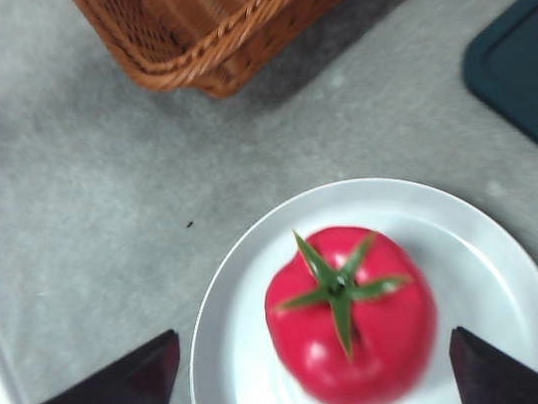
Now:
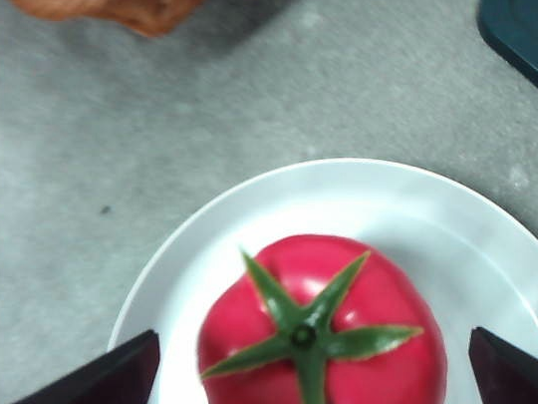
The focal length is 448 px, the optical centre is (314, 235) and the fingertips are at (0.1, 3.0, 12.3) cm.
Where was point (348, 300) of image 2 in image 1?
[364, 265]
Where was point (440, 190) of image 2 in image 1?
[434, 198]
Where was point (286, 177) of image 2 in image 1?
[322, 193]
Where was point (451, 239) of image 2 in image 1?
[446, 235]
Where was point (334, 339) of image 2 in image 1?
[356, 289]
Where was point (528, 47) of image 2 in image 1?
[500, 94]
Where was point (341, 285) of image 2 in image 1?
[360, 255]
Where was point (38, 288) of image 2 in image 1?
[140, 283]
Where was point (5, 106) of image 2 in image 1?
[113, 151]
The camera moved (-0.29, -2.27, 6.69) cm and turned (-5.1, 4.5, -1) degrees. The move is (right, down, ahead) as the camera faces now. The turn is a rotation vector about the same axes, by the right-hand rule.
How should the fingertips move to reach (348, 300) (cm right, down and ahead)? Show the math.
Match in image 1: (364, 265)
Lens distortion: small
Without the rotation = (364, 265) rotated by (5.1, -4.5, 1) degrees = (328, 226)
Shift in y = 226 − 300 = -74 px
Pixels from centre = 226 − 235 = -9 px
Depth = (focal length × move down − pixels from centre × move ahead) / shift = (448 × (-2.27) − (-9) × 6.69) / (-74) = (-1016.96 − (-60.21)) / (-74) = -956.75 / (-74) = 12.9 cm
Right of the camera = (x − centre x) × depth / focal length = (348 − 314) × 12.9 / 448 = 1.0 cm
Down from the camera = (y − centre y) × depth / focal length = (300 − 235) × 12.9 / 448 = 1.9 cm
Offset = (right, down, depth) − fingertips = (1.0, 1.9, 12.9) − (0.1, 3.0, 12.3) = (0.9, -1.1, 0.6) cm
Between the fingers? maybe
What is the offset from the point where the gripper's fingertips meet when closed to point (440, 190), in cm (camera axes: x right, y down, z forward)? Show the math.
Match in image 1: (434, 198)
Lens distortion: small
Without the rotation = (434, 198) rotated by (5.1, -4.5, 1) degrees = (399, 160)
Shift in x = 399 − 440 = -41 px
Pixels from centre = 399 − 314 = 85 px
Depth = (focal length × move right − pixels from centre × move ahead) / shift = (448 × (-0.29) − 85 × 6.69) / (-41) = (-129.92 − 568.65) / (-41) = -698.57 / (-41) = 17.0 cm
Right of the camera = (x − centre x) × depth / focal length = (440 − 314) × 17.0 / 448 = 4.8 cm
Down from the camera = (y − centre y) × depth / focal length = (190 − 235) × 17.0 / 448 = -1.7 cm
Offset = (right, down, depth) − fingertips = (4.8, -1.7, 17.0) − (0.1, 3.0, 12.3) = (4.7, -4.7, 4.7) cm
Between the fingers? no
